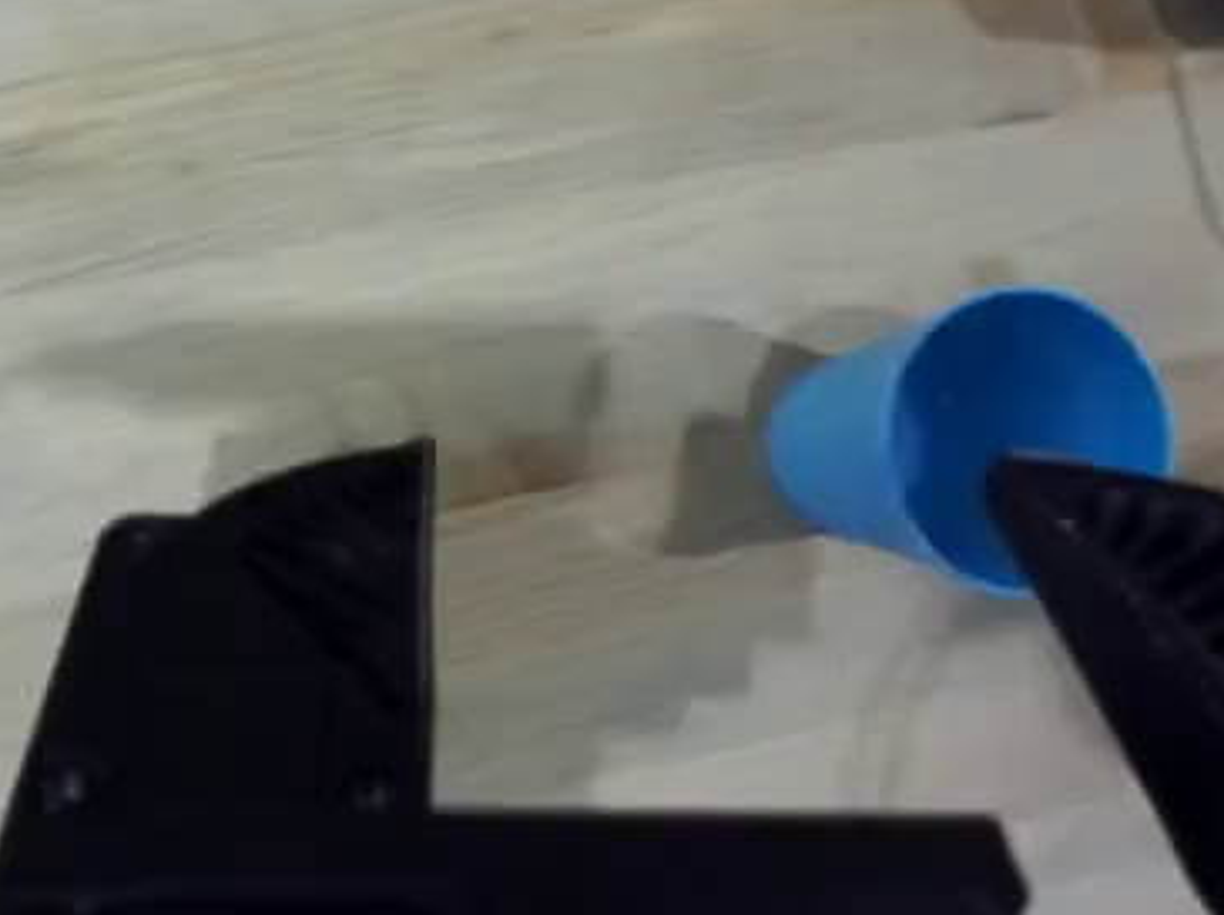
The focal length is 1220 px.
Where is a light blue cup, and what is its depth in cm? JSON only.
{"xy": [954, 434], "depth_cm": 37.2}
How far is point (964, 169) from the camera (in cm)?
41.0
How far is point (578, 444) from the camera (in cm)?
38.9
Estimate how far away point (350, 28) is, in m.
0.390
